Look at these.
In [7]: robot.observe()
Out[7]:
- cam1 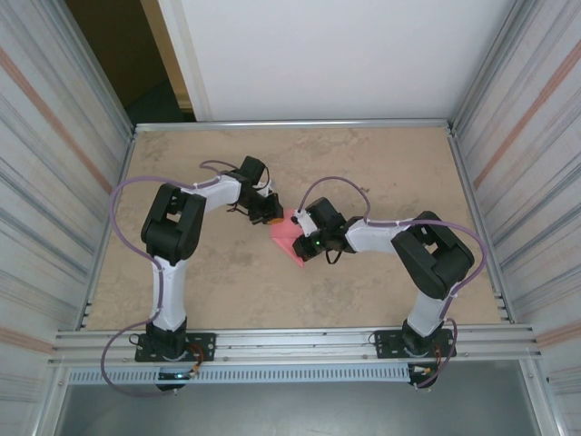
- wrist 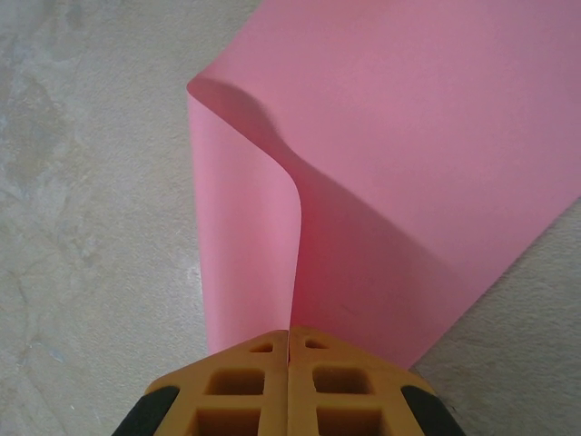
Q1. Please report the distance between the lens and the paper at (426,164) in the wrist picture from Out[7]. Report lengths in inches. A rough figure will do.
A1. It's roughly 3 in from the lens.

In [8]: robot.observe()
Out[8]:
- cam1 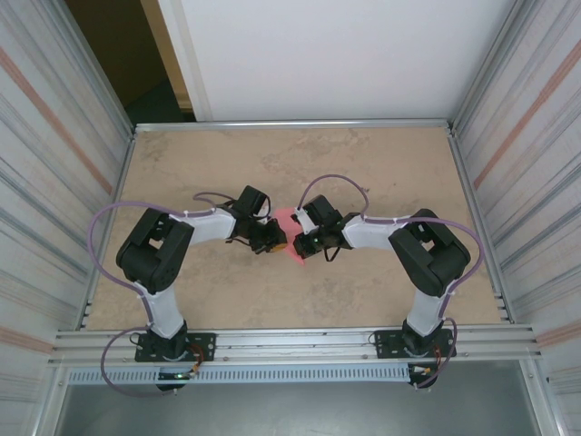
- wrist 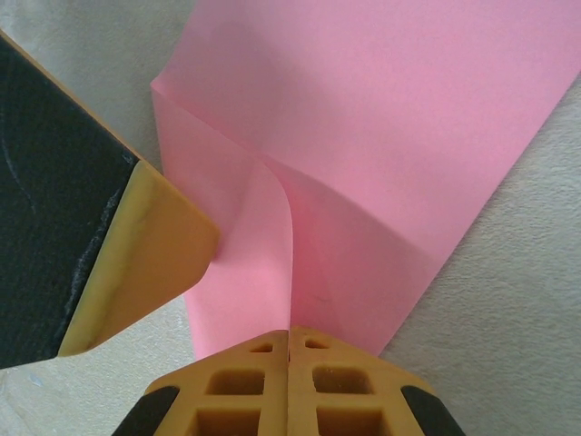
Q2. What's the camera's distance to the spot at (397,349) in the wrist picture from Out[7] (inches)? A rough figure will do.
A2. 3 in.

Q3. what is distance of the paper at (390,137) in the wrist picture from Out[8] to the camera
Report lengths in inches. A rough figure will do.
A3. Looks like 3 in.

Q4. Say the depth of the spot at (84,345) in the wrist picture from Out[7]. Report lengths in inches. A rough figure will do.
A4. Approximately 5 in.

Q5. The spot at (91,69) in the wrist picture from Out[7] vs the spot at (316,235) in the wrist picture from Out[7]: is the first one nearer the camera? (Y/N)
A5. N

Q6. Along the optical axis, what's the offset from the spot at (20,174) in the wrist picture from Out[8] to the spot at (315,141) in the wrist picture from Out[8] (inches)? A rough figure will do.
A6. 2 in.

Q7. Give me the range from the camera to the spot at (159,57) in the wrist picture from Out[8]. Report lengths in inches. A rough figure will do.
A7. Close to 4 in.

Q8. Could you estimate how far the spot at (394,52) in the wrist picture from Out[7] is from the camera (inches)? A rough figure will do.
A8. Around 4 in.

